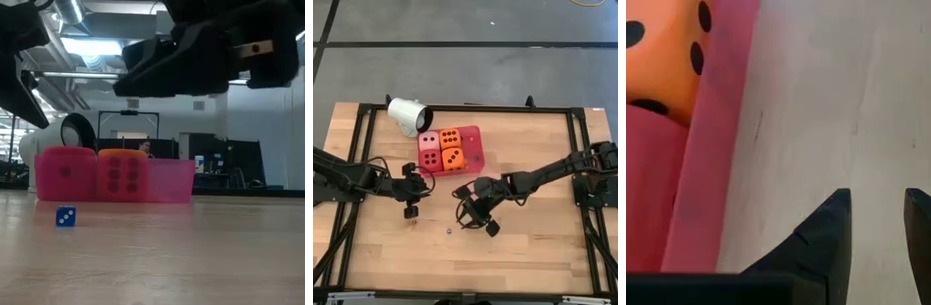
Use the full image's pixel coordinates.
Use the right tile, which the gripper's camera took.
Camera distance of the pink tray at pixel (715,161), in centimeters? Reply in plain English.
About 21.1 centimeters from the camera.
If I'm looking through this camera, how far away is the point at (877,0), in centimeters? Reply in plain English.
About 27.9 centimeters.
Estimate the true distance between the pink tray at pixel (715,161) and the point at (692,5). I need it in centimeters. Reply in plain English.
They're about 8.9 centimeters apart.
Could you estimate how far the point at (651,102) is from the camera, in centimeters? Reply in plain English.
Close to 19.2 centimeters.
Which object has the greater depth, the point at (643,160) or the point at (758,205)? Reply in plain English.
I think the point at (758,205).
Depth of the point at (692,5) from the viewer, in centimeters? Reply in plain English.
Its depth is about 20.4 centimeters.
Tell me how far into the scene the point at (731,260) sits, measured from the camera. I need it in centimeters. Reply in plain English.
About 22.5 centimeters from the camera.
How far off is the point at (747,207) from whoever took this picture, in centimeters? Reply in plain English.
Maybe 23.5 centimeters.
